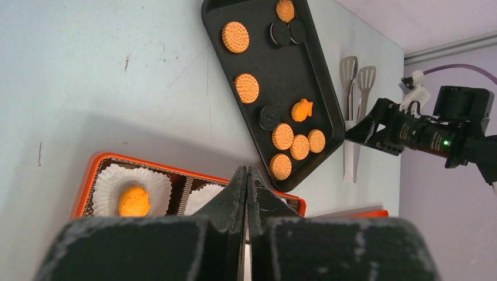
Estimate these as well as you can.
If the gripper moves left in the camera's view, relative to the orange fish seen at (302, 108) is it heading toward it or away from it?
away from it
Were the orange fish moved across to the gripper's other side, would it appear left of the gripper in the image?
yes
